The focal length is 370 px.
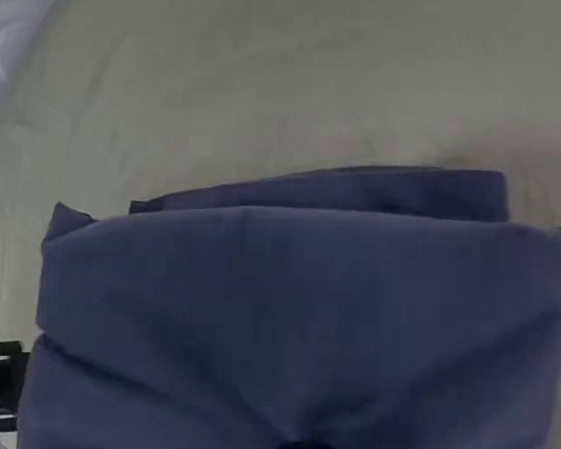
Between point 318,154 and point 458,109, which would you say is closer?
point 458,109

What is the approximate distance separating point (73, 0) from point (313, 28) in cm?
79.3

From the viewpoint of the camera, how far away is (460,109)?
0.13 metres

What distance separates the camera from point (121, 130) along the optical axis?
9.88 inches

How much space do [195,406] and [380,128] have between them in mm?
125

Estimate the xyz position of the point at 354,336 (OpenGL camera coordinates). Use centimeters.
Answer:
(2.2, -3.3, -10.5)

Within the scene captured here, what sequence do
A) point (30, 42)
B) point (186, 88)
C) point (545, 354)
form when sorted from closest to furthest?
point (545, 354) → point (186, 88) → point (30, 42)

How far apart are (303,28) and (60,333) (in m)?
0.19

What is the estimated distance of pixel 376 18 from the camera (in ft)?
0.54

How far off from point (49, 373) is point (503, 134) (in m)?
0.20

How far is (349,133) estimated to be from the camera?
0.15 m

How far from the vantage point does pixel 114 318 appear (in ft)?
0.41

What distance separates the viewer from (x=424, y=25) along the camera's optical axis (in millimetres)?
149

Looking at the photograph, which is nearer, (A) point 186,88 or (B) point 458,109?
(B) point 458,109

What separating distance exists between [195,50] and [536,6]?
0.20 meters

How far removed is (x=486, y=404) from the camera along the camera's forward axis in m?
0.09

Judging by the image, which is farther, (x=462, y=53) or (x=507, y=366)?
(x=462, y=53)

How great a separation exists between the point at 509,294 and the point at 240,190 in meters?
0.11

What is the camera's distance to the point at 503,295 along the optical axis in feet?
0.31

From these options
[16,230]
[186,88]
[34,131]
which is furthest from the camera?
[34,131]

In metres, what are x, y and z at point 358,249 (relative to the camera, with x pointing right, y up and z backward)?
(0.024, -0.007, -0.111)

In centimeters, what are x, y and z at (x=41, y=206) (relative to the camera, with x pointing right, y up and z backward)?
(-22.0, 2.4, -30.0)

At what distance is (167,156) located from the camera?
0.21 m
